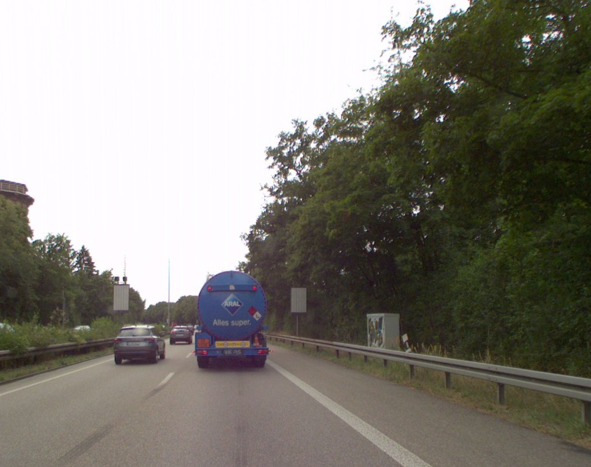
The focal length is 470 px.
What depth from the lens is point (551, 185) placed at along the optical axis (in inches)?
464

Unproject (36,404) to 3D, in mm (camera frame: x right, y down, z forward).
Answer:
(-4920, 3147, 7841)

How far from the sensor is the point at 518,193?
14447 mm

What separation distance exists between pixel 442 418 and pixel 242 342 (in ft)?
26.8

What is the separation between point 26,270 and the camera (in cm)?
4947

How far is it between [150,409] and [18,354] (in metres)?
8.73

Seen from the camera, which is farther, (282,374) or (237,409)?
(282,374)

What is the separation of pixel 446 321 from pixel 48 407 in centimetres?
1480

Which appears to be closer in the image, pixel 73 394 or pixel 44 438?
pixel 44 438

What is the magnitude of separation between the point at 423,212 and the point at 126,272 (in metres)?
25.1

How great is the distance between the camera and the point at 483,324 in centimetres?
1556

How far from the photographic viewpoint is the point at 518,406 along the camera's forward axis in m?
8.17

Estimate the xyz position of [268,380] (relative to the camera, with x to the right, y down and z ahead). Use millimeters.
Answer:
(-738, 3867, 12105)

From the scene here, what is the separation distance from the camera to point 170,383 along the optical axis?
1132cm

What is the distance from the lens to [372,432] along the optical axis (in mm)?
6236

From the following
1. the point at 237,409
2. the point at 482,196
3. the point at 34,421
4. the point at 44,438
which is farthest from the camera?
the point at 482,196

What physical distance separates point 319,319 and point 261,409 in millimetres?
31970

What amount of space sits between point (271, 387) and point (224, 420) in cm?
410

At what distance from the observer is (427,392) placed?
9826mm

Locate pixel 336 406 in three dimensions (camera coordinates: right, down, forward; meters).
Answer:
(0.71, 3.07, 8.26)

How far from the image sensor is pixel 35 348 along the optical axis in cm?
1519

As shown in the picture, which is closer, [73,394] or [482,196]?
[73,394]

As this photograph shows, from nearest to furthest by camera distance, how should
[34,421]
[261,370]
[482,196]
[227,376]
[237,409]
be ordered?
[34,421] → [237,409] → [482,196] → [227,376] → [261,370]
